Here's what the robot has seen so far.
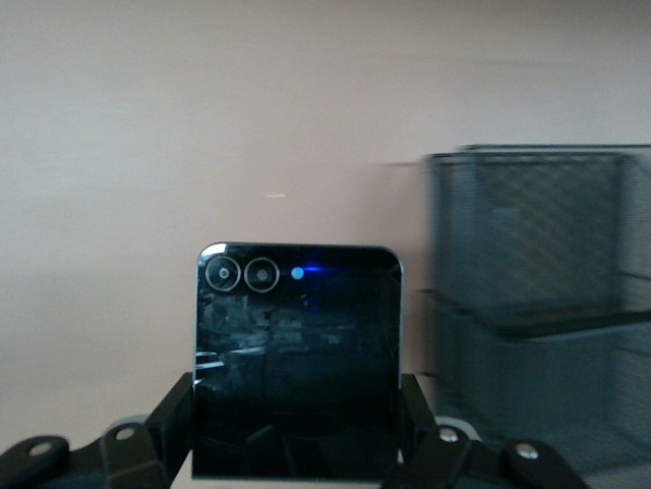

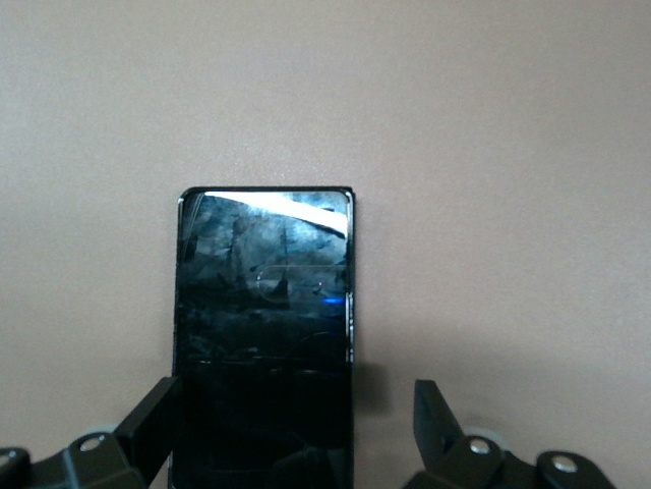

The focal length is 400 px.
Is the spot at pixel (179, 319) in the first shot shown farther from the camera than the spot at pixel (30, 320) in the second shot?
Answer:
yes
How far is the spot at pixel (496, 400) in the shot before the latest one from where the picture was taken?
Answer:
0.289 m
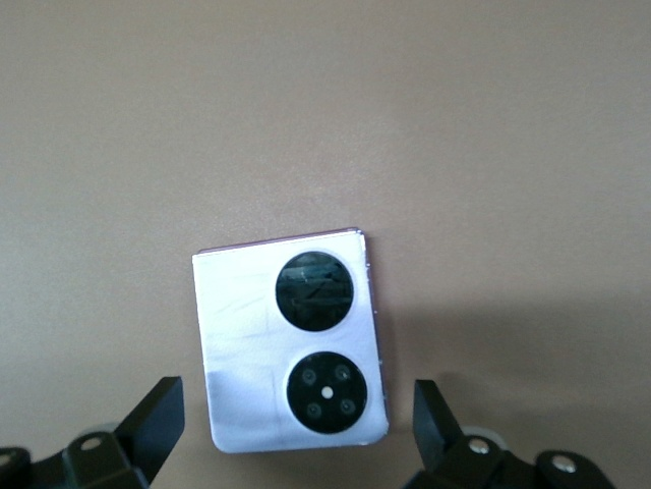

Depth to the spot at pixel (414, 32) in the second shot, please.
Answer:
0.176 m
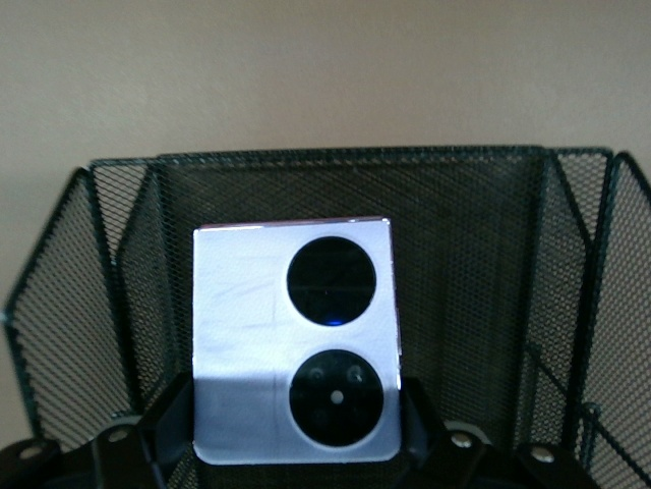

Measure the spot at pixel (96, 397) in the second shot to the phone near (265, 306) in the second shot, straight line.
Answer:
0.085 m
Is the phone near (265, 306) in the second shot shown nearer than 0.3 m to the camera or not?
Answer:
yes
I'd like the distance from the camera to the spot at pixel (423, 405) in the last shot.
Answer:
0.127 m
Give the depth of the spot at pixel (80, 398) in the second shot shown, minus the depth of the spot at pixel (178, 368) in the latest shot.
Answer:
-0.099 m
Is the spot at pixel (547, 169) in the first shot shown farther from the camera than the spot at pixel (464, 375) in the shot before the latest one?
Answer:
yes
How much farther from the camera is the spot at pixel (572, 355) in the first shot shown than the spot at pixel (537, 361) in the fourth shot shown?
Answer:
0.189 m
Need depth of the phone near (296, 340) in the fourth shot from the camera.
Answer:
0.142 m
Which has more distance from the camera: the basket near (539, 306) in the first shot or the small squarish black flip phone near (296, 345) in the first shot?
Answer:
the basket
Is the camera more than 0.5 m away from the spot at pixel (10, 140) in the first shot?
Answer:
no
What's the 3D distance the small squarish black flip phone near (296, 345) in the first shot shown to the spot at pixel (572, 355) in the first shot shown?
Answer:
0.436 m
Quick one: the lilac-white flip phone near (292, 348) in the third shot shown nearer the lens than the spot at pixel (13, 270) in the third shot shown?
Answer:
yes
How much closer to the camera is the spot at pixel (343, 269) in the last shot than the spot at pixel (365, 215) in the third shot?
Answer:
0.036 m
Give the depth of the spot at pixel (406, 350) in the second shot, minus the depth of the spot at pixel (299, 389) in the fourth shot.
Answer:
0.027 m
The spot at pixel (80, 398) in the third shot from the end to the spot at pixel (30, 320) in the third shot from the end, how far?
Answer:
0.041 m
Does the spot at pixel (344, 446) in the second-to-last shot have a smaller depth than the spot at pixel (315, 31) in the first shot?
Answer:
yes
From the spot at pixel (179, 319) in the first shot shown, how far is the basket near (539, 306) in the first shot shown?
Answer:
0.378 m
